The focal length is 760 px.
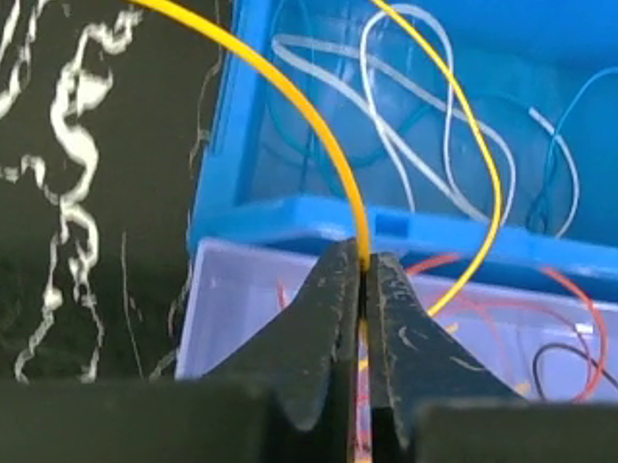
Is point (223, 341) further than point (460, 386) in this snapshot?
Yes

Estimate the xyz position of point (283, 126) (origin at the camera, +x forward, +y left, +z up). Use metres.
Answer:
(0.361, 0.012, 0.050)

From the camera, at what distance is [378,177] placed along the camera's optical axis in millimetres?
362

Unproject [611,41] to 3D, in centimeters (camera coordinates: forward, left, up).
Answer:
(36.0, -15.1, 9.5)

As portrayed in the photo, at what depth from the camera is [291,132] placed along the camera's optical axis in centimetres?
36.1

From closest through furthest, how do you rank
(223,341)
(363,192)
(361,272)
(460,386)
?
1. (460,386)
2. (361,272)
3. (223,341)
4. (363,192)

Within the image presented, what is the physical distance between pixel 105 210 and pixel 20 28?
98 millimetres

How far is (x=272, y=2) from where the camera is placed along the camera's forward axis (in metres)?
0.33

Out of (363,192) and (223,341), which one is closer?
(223,341)

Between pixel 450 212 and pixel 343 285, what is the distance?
0.25 meters

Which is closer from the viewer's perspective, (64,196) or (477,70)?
(64,196)

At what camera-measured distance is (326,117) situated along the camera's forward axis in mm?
366

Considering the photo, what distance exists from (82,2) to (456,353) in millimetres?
328

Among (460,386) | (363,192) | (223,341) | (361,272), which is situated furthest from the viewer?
(363,192)

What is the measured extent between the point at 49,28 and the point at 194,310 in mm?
175

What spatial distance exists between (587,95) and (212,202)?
0.22m

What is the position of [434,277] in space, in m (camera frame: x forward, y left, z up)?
(0.282, -0.047, -0.017)

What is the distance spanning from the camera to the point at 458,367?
0.09m

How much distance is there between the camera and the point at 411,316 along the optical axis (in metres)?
0.11

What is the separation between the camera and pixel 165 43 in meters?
0.37

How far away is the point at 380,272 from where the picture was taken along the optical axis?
128mm

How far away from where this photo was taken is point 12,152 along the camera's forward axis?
0.35 m

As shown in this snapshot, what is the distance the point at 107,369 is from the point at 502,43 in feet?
0.80
